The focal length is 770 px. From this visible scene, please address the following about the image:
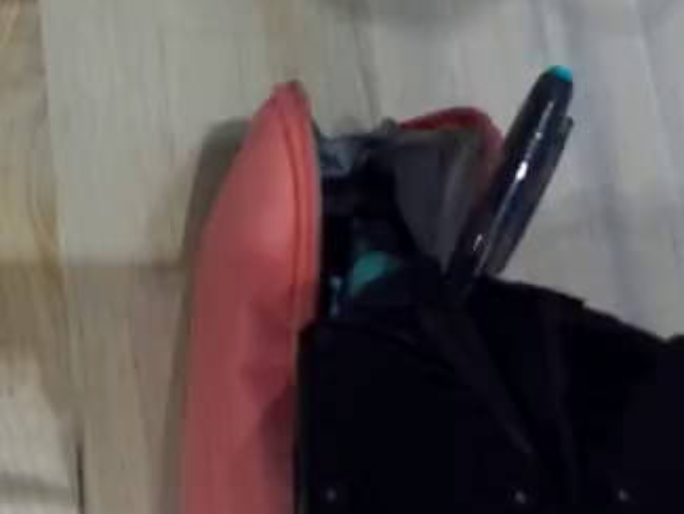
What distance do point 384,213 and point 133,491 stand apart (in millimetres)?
134

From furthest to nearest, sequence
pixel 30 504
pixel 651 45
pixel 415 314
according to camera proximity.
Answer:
pixel 651 45, pixel 30 504, pixel 415 314

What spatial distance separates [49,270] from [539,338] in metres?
0.182

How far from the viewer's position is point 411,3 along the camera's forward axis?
34.5 cm

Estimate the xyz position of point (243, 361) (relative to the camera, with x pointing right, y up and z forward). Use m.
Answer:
(-0.029, -0.031, 0.224)

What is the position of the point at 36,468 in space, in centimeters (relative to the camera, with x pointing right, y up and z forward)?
(-10.6, -7.3, 26.0)

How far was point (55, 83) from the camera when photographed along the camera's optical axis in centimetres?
28.4

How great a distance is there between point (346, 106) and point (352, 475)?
22.0cm

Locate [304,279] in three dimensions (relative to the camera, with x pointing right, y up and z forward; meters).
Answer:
(-0.011, -0.006, 0.225)

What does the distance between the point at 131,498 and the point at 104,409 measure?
32 mm

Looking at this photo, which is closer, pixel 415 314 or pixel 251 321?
pixel 415 314

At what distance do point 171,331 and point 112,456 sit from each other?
0.049 meters

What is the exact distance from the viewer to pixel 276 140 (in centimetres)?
22.7

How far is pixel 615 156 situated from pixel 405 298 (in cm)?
23.4

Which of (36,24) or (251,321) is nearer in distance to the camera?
(251,321)

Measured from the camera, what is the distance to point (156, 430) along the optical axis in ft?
0.906

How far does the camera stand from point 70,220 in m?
0.277

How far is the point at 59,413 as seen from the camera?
0.266 meters

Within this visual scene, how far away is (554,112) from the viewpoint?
18.9cm

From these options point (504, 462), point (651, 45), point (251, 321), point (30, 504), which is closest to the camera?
point (504, 462)

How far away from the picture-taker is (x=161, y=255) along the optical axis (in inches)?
11.29

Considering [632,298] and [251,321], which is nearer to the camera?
[251,321]

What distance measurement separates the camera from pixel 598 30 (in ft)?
1.240
